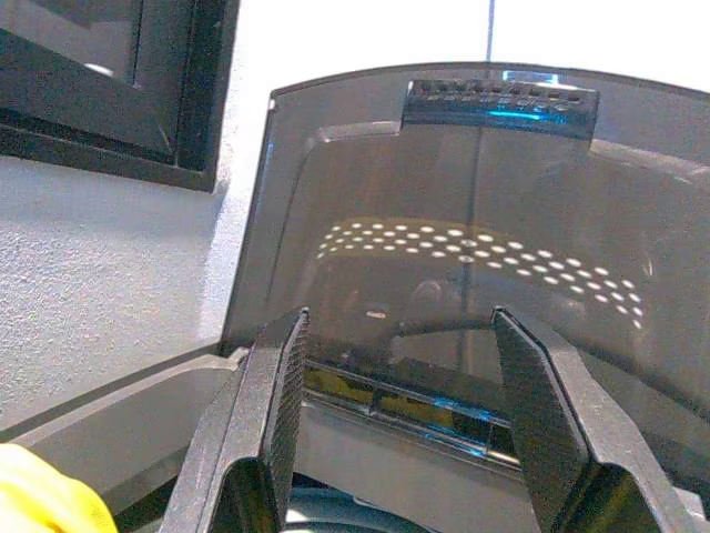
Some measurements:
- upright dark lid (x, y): (445,222)
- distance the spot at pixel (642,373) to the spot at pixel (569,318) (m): 0.063
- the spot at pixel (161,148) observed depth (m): 0.564
